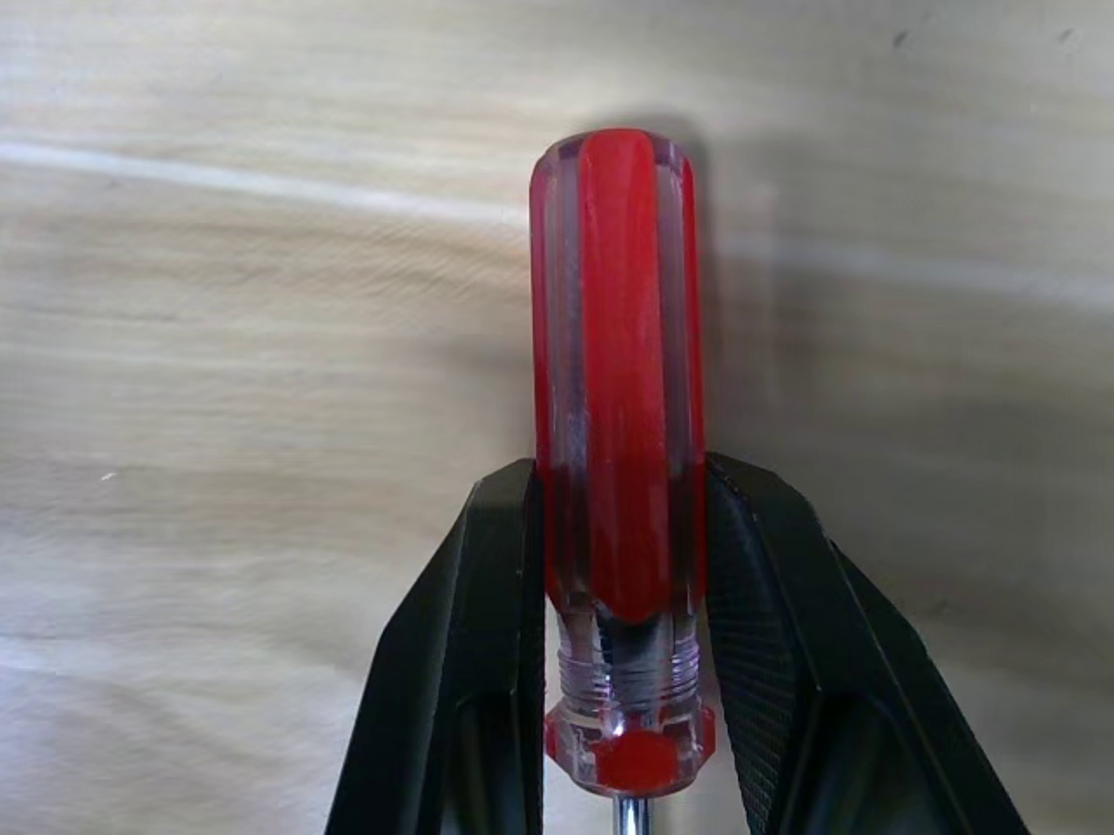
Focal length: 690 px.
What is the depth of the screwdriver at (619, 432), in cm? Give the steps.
True size: about 8.7 cm
Edge pixels: (608, 129), (633, 795)
Apparent size = sqrt((633 - 608)^2 + (795 - 129)^2) = 666 px
Distance = focal length * true size / apparent size = 690 * 8.7 / 666 = 9.0 cm
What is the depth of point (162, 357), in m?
0.111
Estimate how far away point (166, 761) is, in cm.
10.8
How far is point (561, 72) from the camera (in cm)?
10.8
